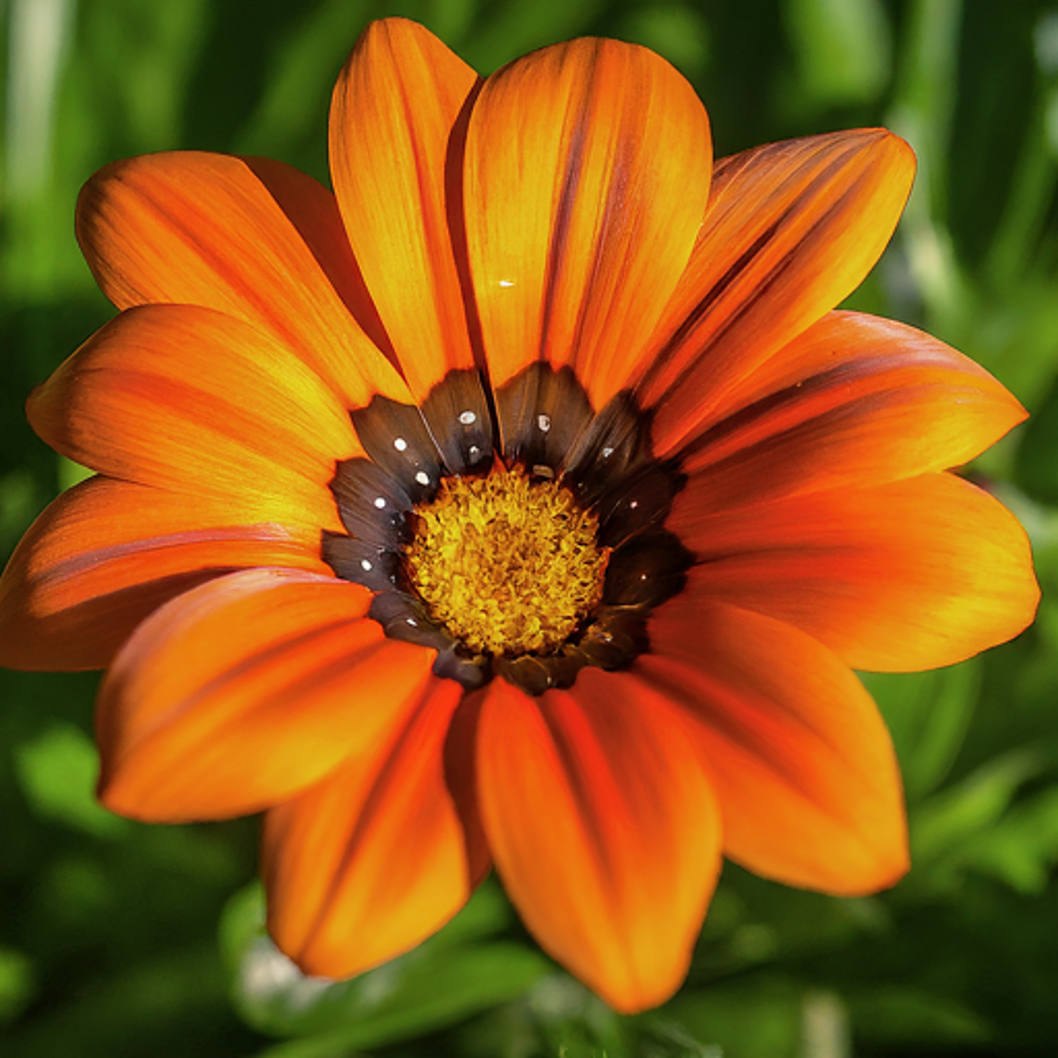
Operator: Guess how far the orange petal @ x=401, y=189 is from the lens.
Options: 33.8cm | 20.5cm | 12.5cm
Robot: 12.5cm
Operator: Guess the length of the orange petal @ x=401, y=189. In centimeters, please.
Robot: 2.7cm
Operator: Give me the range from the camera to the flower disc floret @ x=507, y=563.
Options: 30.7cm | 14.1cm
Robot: 14.1cm
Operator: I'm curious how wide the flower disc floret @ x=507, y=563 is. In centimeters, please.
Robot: 1.5cm
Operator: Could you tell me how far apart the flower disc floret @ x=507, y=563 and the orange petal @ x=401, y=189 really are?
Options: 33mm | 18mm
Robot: 33mm
